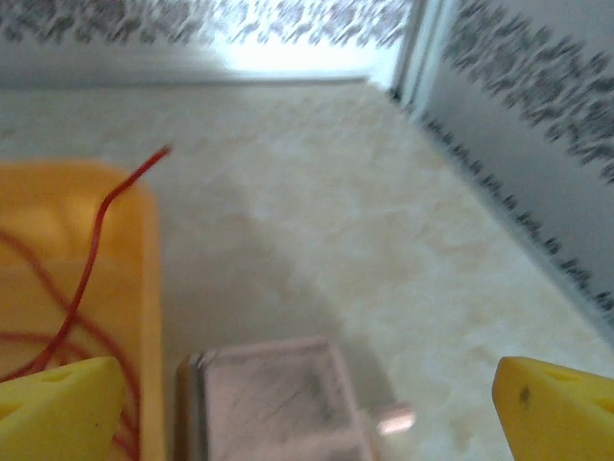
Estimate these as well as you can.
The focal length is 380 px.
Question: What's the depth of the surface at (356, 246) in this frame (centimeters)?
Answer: 25.6 centimeters

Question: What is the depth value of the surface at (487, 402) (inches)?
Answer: 7.3 inches

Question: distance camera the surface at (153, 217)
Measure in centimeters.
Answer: 16.3 centimeters

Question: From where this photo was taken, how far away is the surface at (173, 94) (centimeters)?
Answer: 38.6 centimeters

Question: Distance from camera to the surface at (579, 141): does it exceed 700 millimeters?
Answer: No

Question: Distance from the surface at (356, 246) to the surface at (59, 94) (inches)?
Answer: 13.0 inches

